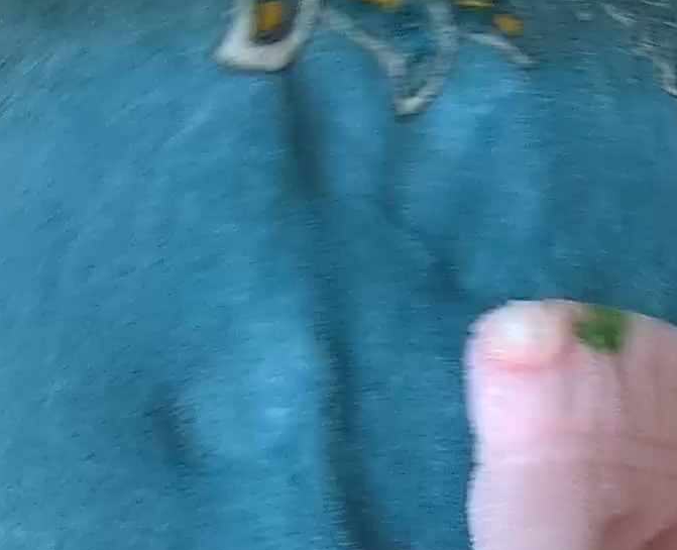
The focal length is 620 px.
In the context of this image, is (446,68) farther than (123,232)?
Yes

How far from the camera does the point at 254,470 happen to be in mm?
100

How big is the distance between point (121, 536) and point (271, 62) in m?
0.092

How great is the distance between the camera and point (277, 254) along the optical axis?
11.2 centimetres

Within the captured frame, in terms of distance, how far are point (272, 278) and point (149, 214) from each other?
2.5 centimetres

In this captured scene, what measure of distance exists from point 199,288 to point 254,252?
0.012 m

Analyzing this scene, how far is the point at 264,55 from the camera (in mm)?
123

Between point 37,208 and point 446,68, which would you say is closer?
point 37,208

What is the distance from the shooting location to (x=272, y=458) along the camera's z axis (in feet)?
0.332

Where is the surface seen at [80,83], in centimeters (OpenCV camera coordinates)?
(-5.1, -3.9, 10.9)

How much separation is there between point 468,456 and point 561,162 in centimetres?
7.7

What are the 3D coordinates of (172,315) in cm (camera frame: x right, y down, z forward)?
(-2.9, 0.5, 10.3)

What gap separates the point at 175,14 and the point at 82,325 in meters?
0.064

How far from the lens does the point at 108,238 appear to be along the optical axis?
10.3 centimetres

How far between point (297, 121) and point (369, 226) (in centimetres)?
2.6

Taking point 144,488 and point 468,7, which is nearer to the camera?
point 144,488

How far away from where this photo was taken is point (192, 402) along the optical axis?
0.101 m

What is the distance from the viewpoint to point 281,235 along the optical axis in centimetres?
11.3

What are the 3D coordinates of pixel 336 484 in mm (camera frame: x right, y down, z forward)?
(-1, 36, 103)

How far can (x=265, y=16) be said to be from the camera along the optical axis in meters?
0.126

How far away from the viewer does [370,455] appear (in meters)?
0.107
